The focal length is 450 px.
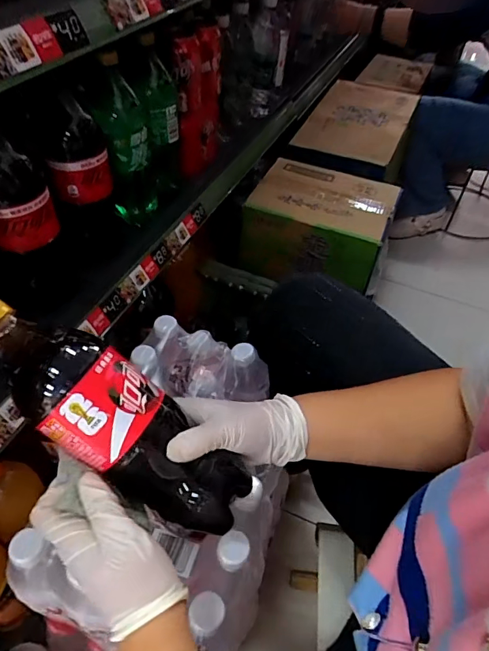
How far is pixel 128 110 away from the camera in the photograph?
611 millimetres

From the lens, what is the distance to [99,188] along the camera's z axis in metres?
0.58

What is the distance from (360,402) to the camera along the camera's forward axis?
418 mm

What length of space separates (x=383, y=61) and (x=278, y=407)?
5.473 feet

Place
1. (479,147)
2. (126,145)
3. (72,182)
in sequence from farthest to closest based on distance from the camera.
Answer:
(479,147) → (126,145) → (72,182)

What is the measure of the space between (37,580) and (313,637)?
548 mm

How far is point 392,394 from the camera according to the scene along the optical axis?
427 mm

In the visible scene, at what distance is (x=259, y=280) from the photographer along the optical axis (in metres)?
0.83

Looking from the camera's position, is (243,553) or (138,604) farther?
(243,553)

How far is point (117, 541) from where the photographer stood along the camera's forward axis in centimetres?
29.3

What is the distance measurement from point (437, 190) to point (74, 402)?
5.016ft

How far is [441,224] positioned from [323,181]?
0.84m

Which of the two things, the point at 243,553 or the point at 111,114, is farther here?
the point at 111,114

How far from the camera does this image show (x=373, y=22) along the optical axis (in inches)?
58.73

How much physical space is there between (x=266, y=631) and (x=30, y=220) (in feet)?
2.41

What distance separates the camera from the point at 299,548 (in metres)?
0.87

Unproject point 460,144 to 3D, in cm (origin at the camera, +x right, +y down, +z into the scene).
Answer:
(64.8, -54.4, 134.6)

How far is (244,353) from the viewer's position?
609 mm

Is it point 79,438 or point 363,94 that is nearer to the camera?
point 79,438

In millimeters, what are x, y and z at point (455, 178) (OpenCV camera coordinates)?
(760, -529, 1620)

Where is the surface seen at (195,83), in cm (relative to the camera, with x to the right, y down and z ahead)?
(-8.0, -39.2, 72.7)

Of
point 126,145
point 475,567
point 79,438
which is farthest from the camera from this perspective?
point 126,145

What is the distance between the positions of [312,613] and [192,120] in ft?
2.91
